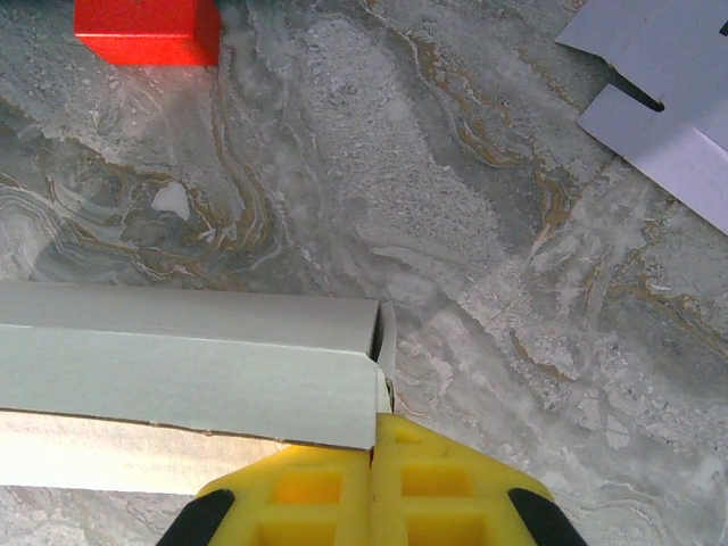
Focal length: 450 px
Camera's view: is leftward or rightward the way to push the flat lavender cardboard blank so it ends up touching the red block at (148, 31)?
leftward

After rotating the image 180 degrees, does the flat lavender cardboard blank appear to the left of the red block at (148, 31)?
yes

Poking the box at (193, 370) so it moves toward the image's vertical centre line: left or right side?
left

